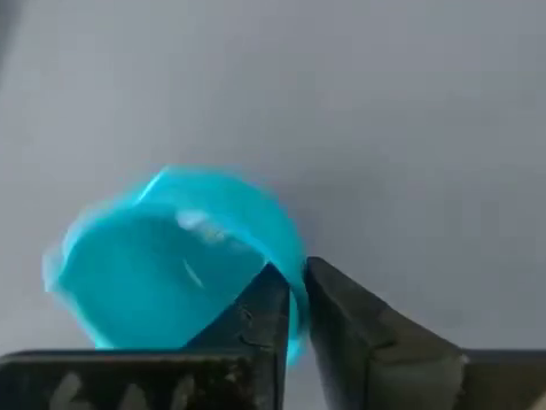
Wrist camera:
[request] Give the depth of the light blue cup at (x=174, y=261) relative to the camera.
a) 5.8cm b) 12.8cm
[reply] b) 12.8cm
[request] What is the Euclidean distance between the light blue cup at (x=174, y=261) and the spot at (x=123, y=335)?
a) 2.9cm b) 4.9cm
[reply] a) 2.9cm
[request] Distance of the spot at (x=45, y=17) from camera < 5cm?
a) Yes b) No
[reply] b) No
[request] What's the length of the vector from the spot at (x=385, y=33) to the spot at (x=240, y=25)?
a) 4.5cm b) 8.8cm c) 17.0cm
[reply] a) 4.5cm
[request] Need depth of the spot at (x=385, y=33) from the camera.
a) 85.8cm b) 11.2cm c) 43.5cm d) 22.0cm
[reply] b) 11.2cm
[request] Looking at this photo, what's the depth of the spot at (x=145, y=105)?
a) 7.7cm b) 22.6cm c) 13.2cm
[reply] c) 13.2cm
